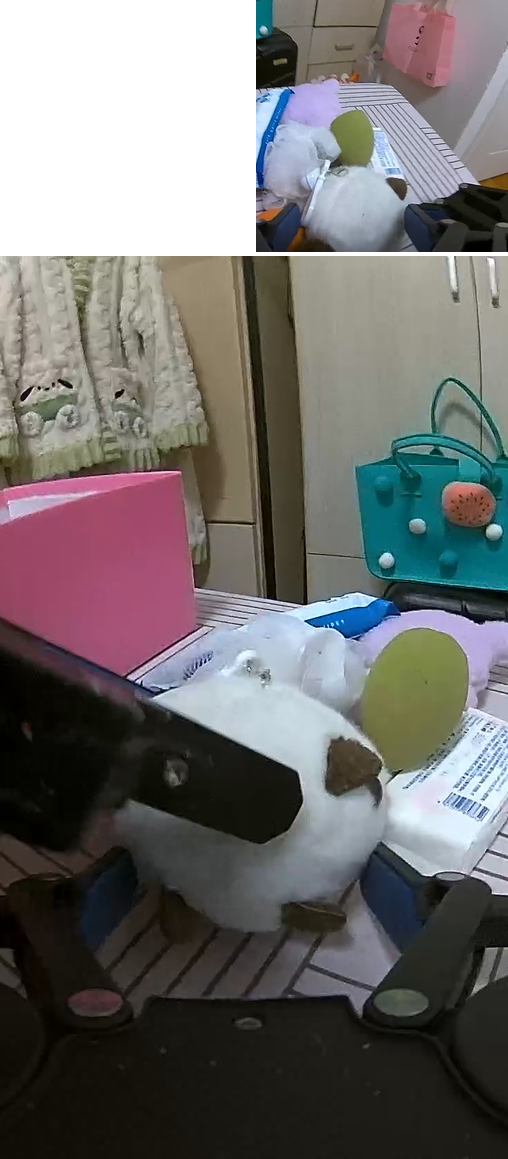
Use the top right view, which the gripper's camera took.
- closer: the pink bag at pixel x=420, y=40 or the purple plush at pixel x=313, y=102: purple plush
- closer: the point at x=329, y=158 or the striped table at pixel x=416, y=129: point at x=329, y=158
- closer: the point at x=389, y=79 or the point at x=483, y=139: point at x=483, y=139
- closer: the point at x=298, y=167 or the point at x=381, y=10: point at x=298, y=167
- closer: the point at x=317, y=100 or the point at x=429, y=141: point at x=317, y=100
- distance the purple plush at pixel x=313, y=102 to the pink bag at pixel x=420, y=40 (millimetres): 731
